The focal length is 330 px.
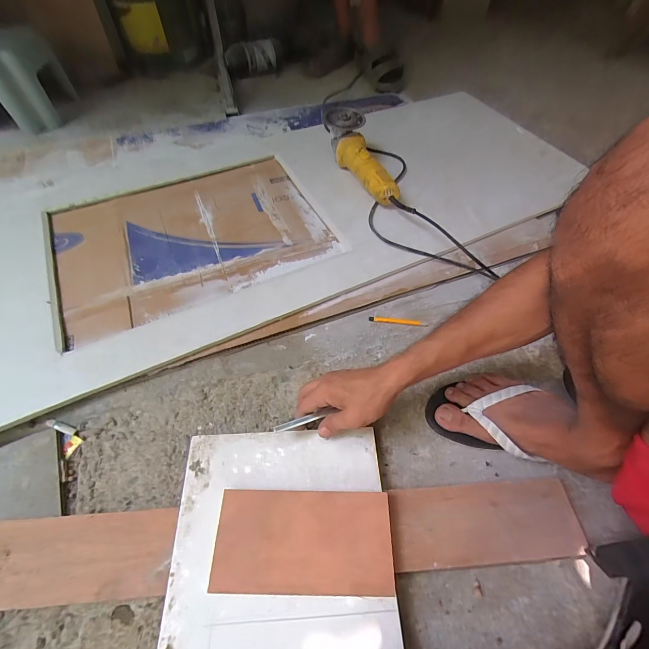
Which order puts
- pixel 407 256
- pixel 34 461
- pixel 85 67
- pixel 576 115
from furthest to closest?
pixel 576 115, pixel 85 67, pixel 407 256, pixel 34 461

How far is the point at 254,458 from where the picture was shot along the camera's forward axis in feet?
1.454

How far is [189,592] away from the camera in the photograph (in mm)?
365

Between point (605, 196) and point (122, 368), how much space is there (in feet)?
2.031

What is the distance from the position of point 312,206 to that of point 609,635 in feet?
2.622

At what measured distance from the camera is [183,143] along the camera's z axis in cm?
87.5

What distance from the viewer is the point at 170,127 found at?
0.921 m

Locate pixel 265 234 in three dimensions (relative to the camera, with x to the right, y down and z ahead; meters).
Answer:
(-0.126, -0.193, 0.713)

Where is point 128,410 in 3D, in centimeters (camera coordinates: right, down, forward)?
(-30.3, 13.2, 51.2)

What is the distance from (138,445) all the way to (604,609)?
622 mm

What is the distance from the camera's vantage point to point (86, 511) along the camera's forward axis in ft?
1.432

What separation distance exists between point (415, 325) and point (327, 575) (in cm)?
39.8

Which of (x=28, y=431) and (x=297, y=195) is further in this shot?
(x=297, y=195)

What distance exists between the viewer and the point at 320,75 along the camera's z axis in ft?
4.123

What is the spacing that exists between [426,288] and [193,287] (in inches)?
17.42

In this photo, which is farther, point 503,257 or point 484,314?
point 503,257

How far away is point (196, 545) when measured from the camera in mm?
390

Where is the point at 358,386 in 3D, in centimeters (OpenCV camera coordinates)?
(4.1, 7.5, 40.2)

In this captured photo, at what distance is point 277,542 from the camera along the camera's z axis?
0.376m

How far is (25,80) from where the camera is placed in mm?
827

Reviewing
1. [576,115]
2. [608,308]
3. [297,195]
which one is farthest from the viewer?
[576,115]

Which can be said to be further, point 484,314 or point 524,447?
point 524,447

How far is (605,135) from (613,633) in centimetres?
141.4
